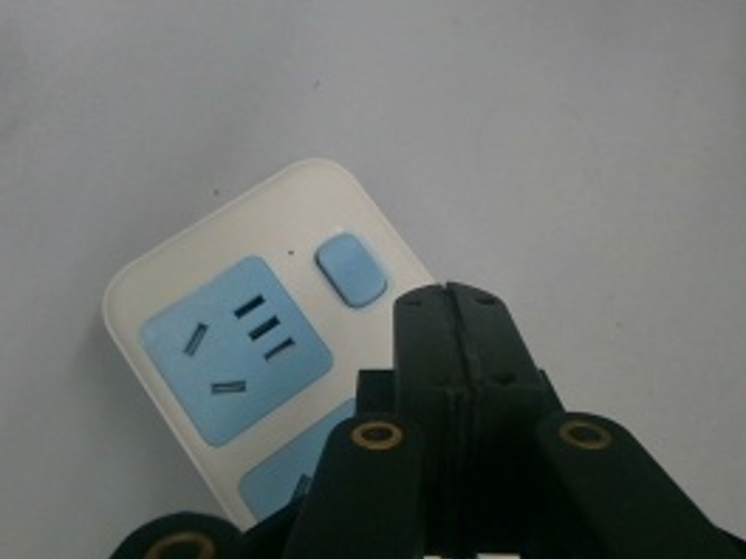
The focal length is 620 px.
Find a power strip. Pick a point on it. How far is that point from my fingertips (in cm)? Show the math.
Where the fingertips would meet: pixel (439, 337), depth ≈ 11.4 cm
Power strip: pixel (247, 311), depth ≈ 14.6 cm
Ahead = object depth − fingertip depth = 14.6 − 11.4 = 3.2 cm
Right of the fingertips ≈ -4.3 cm
Down from the fingertips ≈ -0.4 cm
Straight-line distance = √(ahead² + right² + down²) = √(3.2² + (-4.3)² + (-0.4)²) = 5.4 cm
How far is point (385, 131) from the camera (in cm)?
19.5
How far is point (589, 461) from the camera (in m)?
0.063
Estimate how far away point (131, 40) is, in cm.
19.6
